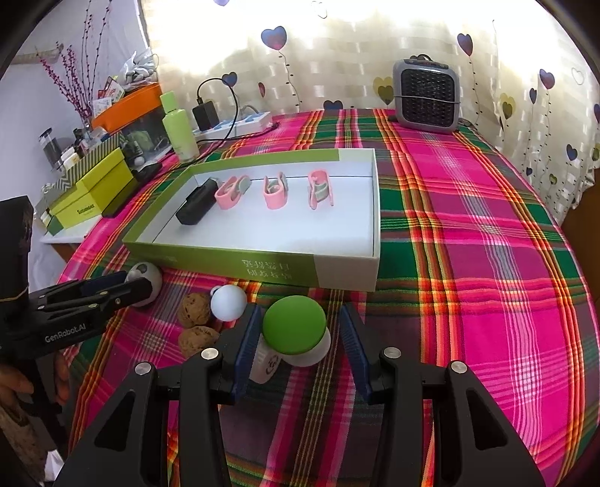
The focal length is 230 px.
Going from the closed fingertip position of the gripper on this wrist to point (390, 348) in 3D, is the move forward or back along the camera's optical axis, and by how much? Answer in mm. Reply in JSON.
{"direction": "back", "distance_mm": 51}

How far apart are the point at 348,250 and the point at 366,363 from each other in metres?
0.111

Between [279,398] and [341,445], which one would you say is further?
[279,398]

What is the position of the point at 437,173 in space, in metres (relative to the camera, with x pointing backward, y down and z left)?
(-0.227, -0.093, -0.165)

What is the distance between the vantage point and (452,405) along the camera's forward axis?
4.7cm

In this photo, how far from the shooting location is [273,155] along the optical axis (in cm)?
24.3

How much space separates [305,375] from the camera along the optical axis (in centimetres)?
12.0

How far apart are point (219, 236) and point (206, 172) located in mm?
119

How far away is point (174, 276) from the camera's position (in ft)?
0.629

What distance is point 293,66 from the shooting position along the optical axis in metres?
0.416

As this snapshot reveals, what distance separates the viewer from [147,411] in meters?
0.044

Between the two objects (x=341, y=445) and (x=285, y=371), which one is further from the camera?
(x=285, y=371)

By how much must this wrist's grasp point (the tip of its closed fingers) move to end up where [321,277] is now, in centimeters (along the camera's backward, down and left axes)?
(-1.6, -2.0, -1.4)

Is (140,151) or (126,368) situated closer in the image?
(126,368)

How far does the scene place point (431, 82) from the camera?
0.248m

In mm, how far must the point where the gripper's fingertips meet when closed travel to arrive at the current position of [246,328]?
43

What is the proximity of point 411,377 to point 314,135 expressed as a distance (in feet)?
1.243

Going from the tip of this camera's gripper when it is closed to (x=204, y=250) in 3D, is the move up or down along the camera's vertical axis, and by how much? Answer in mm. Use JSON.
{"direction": "up", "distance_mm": 38}

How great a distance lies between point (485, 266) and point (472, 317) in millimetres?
49

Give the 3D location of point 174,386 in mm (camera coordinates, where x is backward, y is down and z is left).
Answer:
(-61, 46, 42)

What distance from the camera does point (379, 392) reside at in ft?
0.205

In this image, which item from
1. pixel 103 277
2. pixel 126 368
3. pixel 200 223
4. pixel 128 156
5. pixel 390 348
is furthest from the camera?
pixel 128 156

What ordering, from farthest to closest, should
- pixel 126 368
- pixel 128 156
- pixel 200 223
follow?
pixel 128 156 > pixel 200 223 > pixel 126 368

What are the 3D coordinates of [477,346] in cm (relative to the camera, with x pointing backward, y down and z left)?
(-10.3, 5.9, -11.2)

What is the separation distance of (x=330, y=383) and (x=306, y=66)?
58.8 cm

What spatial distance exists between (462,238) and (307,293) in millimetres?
138

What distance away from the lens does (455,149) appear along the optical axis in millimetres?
267
